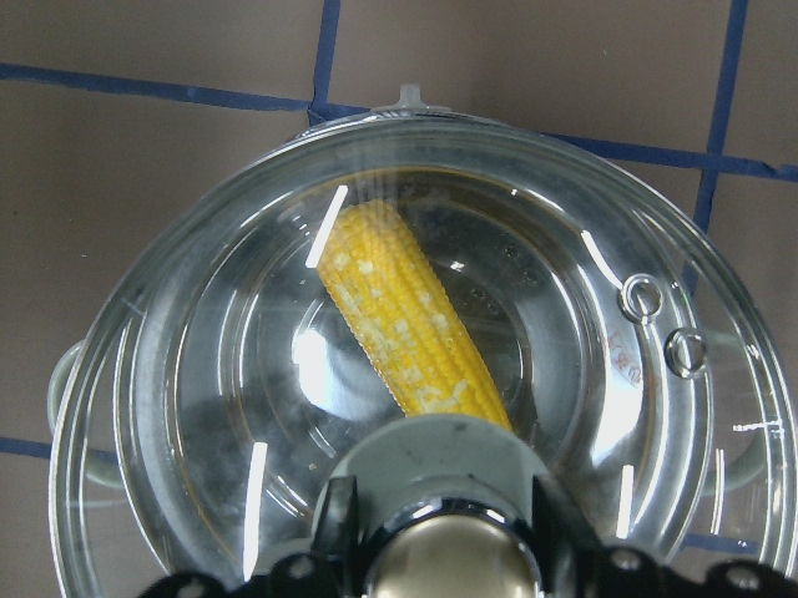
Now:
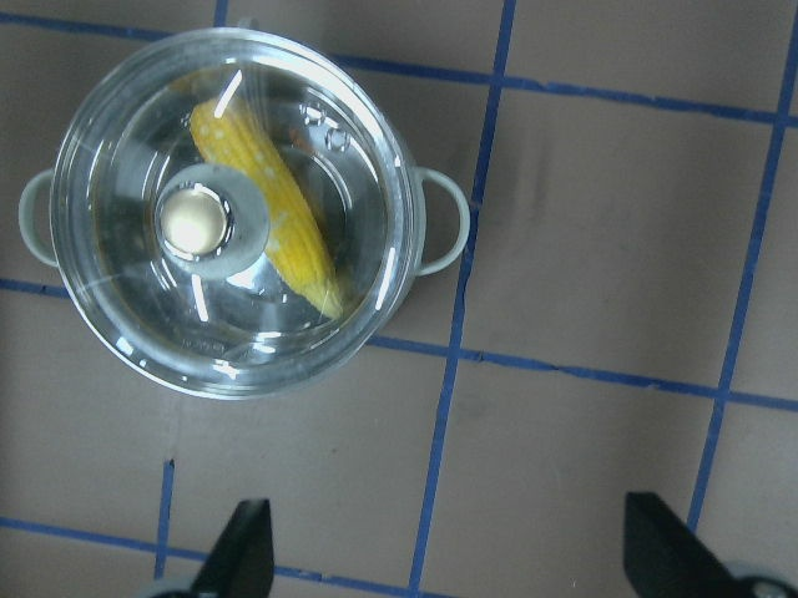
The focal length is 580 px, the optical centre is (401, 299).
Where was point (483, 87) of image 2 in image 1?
[693, 171]
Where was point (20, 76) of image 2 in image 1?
[31, 154]
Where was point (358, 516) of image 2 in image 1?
out of view
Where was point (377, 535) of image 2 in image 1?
out of view
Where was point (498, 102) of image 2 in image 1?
[713, 191]
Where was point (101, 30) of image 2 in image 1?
[151, 90]
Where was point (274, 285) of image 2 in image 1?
hidden
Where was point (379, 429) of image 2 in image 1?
out of view
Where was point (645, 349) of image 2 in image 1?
out of view
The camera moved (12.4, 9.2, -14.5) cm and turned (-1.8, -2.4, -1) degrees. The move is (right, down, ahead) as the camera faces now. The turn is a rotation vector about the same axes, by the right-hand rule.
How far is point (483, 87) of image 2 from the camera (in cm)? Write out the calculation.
Same point in image 1: (693, 171)
Lens distortion: small
With the camera's turn undone = (693, 171) rotated by (1.8, 2.4, 1) degrees = (729, 154)
Parallax in x = 729 - 483 = 246 px
Pixels from centre = 729 - 401 = 328 px
Depth = (focal length * move right - pixels from centre * move ahead) / parallax = (580 * 12.4 - 328 * (-14.5)) / 246 = (7192 - (-4756)) / 246 = 11948 / 246 = 48.6 cm
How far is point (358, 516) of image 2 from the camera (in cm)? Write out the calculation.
Same point in image 1: out of view, so can't triangulate
Depth by eye: about 54.0 cm
